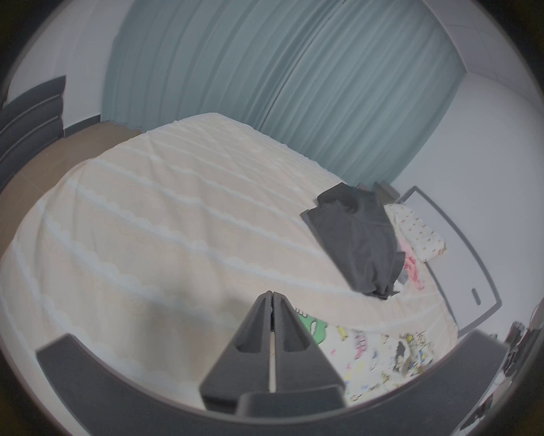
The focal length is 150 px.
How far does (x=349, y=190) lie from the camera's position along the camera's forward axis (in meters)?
0.370

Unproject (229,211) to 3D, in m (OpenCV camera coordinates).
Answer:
(-0.074, -0.012, 0.253)

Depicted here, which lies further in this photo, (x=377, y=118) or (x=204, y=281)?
(x=377, y=118)

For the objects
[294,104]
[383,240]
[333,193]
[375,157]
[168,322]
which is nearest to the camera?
[168,322]

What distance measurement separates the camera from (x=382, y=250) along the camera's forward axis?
26.2cm

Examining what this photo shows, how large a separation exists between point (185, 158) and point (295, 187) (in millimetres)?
325

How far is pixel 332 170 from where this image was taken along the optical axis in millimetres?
1431

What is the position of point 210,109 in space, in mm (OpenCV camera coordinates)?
(-499, -894, 986)

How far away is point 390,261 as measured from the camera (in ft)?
0.837

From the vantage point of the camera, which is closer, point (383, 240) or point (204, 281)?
point (204, 281)

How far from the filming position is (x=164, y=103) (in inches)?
34.94

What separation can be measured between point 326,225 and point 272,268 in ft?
0.546

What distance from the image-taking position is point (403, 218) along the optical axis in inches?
41.85

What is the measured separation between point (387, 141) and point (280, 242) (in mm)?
1751

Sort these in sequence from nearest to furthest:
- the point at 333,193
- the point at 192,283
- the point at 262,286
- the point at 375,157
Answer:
the point at 192,283, the point at 262,286, the point at 333,193, the point at 375,157

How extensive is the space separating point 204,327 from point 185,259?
0.265ft

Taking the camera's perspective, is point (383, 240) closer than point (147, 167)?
No

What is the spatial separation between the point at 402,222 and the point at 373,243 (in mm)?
1200

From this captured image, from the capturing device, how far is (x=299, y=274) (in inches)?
9.00

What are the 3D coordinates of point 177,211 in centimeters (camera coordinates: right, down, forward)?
(-14.1, -1.0, 19.8)

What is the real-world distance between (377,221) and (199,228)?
14.12 inches

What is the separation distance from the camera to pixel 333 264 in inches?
11.28

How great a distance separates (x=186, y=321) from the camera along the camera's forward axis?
0.114 metres
